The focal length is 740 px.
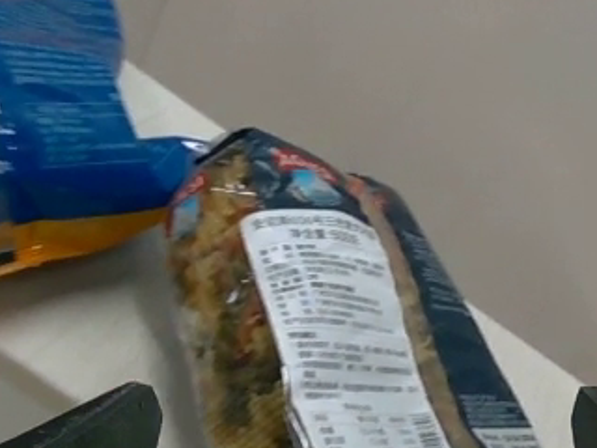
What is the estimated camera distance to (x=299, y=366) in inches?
8.36

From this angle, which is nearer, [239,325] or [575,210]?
[239,325]

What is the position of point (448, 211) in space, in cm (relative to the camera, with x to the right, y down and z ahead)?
(10.2, -0.8, 49.2)

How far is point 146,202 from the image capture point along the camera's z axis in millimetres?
274

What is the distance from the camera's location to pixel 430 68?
1.613ft

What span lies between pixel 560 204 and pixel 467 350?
0.718 ft

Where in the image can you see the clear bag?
[329, 340]

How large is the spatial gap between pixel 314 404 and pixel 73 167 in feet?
0.384

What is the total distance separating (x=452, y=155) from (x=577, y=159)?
0.088m

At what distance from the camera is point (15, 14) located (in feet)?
0.989

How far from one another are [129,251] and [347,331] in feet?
0.418

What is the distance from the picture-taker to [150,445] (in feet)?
0.489

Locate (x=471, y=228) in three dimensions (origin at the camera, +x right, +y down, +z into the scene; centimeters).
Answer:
(11.5, 0.3, 48.0)

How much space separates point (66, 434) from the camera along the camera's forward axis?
115 millimetres

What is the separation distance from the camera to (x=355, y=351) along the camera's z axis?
0.727 ft

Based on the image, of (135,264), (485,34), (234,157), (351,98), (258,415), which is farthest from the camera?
(351,98)

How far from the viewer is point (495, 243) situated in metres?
0.468

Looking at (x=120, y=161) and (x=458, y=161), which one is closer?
(x=120, y=161)
